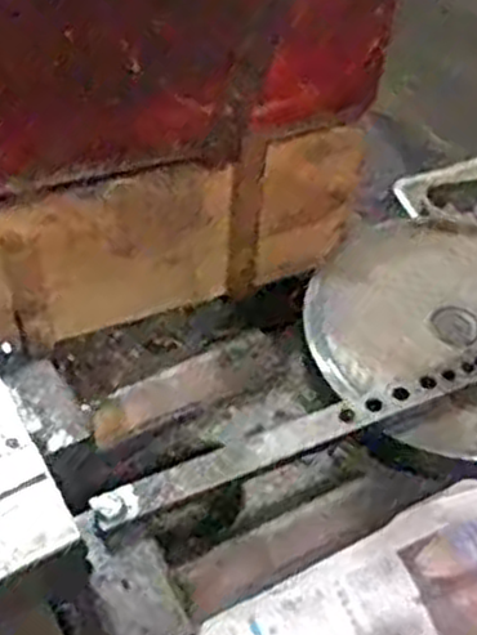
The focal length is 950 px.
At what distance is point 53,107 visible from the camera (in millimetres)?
586

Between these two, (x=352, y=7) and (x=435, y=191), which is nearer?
(x=352, y=7)

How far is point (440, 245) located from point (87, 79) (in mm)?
255

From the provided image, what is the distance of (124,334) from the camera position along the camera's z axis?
0.758 m

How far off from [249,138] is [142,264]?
0.421 feet

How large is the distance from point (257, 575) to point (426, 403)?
0.138m

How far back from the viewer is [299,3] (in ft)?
1.958

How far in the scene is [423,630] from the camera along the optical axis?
0.597m

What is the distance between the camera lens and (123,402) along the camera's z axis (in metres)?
0.584

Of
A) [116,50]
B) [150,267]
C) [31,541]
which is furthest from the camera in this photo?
[150,267]

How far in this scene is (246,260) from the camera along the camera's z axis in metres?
0.762

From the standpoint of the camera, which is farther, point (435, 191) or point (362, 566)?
point (435, 191)

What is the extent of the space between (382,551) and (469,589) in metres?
0.061

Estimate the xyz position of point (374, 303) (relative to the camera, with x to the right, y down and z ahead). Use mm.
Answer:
(88, -9, 617)

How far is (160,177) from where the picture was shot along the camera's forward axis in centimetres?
66.3

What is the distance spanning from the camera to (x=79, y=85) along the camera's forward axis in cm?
58.2

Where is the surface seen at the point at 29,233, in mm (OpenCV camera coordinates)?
(-144, -58, 651)

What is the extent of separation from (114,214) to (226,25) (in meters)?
0.157

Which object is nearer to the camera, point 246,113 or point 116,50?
point 116,50

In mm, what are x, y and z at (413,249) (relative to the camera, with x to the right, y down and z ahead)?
(117, -46, 641)

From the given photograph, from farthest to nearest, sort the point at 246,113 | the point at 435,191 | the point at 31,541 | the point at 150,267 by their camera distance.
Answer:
the point at 435,191 → the point at 150,267 → the point at 246,113 → the point at 31,541

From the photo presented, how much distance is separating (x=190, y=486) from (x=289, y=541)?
0.228ft

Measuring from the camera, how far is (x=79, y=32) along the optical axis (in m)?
0.556
